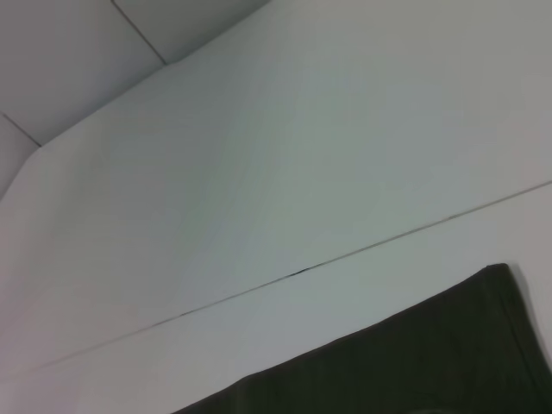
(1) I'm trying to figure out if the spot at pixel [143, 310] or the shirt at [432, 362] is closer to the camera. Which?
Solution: the shirt at [432, 362]
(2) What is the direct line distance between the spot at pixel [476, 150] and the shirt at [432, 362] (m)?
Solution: 0.157 meters
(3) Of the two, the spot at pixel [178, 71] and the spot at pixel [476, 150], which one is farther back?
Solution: the spot at pixel [178, 71]
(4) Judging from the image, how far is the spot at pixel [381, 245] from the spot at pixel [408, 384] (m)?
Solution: 0.105 meters
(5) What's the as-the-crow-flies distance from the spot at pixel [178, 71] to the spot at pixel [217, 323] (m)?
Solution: 0.600 meters
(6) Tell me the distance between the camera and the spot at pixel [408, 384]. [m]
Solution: 0.265 meters
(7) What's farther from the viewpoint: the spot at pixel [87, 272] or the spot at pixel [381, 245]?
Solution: the spot at pixel [87, 272]
